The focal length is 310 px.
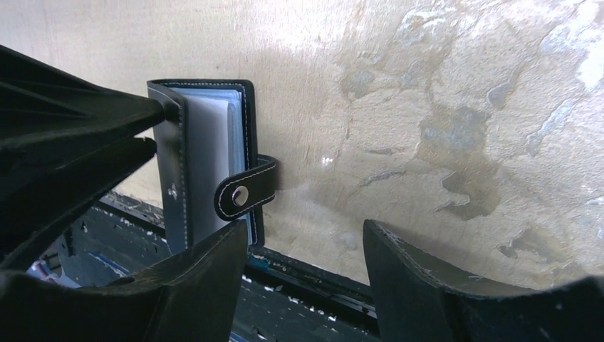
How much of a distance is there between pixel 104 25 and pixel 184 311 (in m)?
0.227

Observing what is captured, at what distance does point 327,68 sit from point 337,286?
0.119 m

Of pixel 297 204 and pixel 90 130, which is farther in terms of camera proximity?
pixel 297 204

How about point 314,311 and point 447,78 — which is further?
point 314,311

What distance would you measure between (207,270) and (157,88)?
116mm

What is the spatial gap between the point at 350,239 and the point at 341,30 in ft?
0.332

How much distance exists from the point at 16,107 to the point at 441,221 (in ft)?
0.563

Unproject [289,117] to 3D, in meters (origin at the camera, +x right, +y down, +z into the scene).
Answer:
(-0.009, -0.030, 0.159)

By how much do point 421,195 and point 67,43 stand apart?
0.289 metres

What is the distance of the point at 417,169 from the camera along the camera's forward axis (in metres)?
0.134

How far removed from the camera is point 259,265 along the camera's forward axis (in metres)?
0.209

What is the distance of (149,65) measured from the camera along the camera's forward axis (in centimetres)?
20.2

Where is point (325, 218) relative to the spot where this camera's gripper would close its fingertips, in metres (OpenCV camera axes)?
(0.012, -0.003, 0.019)

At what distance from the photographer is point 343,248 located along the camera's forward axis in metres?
0.167

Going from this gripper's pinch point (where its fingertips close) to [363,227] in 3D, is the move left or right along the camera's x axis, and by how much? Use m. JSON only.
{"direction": "right", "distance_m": 0.027}

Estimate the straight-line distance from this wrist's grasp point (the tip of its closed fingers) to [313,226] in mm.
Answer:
26

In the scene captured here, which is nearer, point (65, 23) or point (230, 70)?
point (230, 70)

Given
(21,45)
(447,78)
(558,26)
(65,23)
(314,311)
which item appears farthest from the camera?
(21,45)

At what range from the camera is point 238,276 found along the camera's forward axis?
12.7 centimetres

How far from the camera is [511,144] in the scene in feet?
0.371

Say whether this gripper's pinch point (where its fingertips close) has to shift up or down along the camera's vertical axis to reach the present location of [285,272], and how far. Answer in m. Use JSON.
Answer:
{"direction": "down", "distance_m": 0.036}

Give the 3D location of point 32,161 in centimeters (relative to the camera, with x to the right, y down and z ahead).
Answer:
(-8.8, -0.4, 9.8)

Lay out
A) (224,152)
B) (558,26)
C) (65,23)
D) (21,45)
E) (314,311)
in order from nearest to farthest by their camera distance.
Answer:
(558,26) < (224,152) < (314,311) < (65,23) < (21,45)

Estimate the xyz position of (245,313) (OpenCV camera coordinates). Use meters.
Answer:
(-0.046, 0.101, 0.225)

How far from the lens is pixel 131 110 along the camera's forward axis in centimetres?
14.1

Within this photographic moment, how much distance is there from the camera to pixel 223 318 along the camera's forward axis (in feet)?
0.345

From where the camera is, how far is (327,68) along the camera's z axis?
140 millimetres
